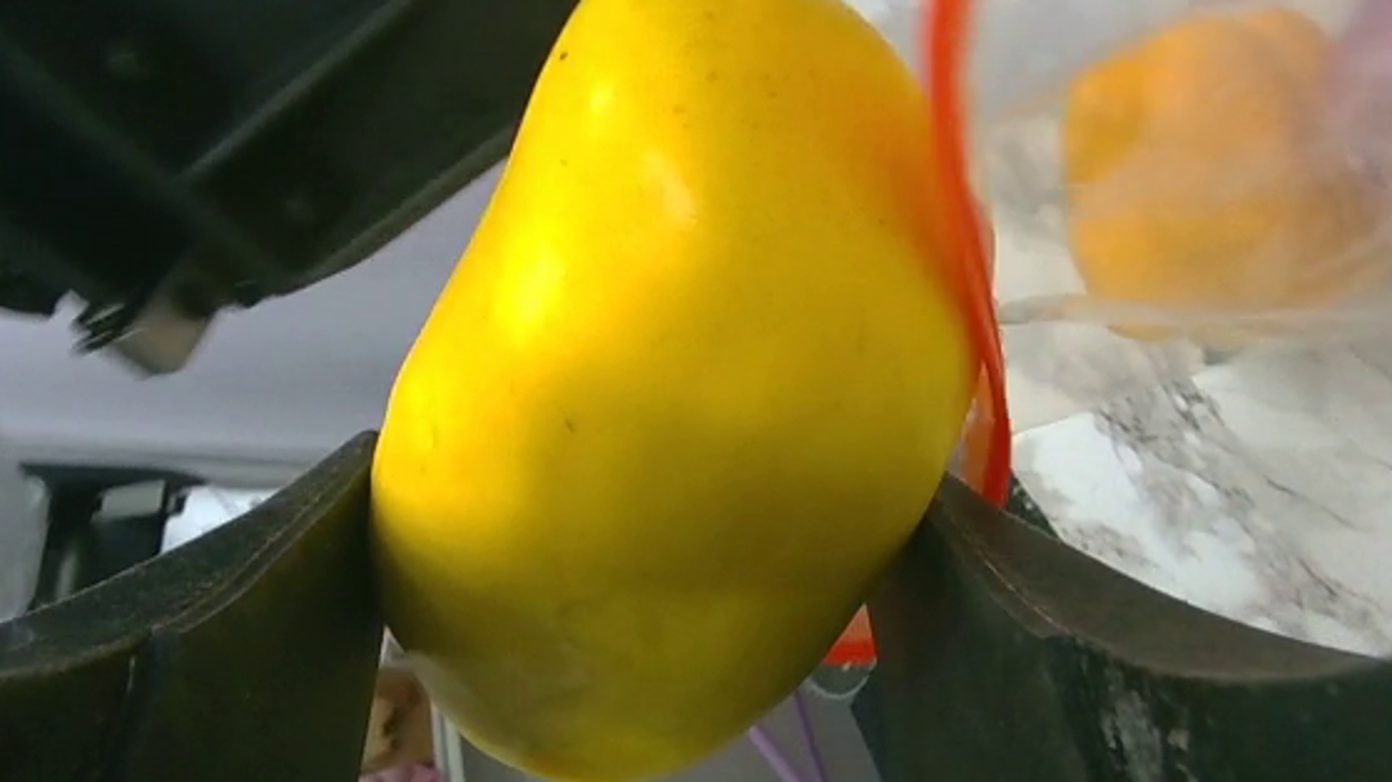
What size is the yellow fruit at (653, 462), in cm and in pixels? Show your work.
True size: about 9.4 cm
Edge pixels: (510, 766), (861, 20)
Size in pixels = sqrt((861 - 510)^2 + (766 - 20)^2) = 824 px
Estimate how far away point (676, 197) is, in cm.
8.8
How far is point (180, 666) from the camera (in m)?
0.073
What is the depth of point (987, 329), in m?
0.108
